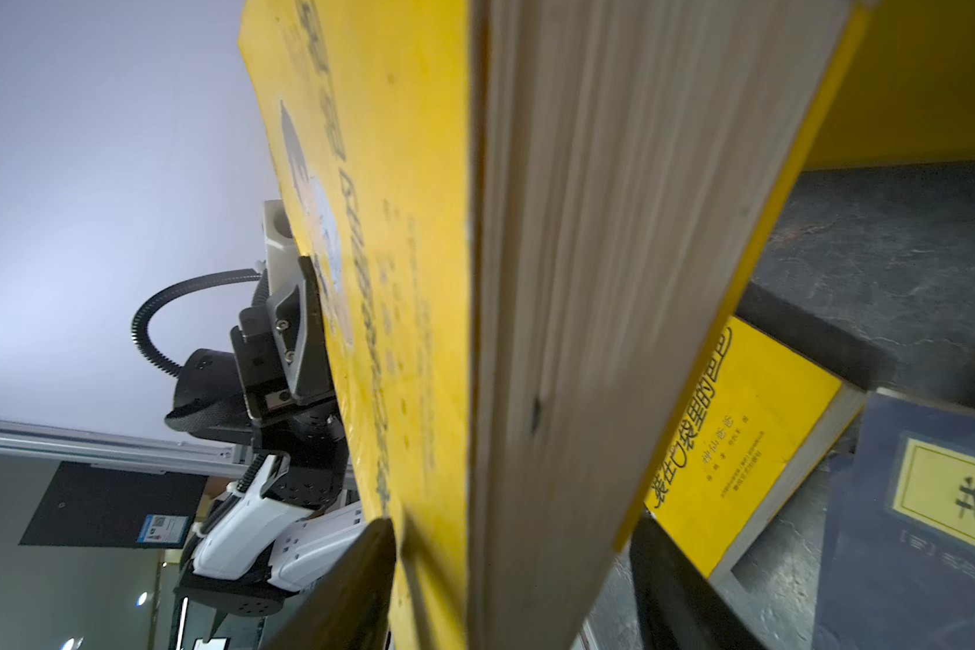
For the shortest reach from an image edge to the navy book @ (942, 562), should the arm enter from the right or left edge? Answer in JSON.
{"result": "right"}
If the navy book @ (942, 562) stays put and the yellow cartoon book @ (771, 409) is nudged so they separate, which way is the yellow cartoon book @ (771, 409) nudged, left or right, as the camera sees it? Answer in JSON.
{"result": "left"}
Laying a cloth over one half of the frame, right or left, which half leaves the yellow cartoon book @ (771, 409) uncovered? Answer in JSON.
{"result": "left"}
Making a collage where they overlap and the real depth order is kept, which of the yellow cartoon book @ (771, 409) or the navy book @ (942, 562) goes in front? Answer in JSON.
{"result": "the navy book"}
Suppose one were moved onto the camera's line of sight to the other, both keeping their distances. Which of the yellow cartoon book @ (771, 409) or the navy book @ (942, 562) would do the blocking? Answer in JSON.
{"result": "the navy book"}
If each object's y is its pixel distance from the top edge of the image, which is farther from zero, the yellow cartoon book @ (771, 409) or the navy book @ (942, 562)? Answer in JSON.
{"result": "the navy book"}
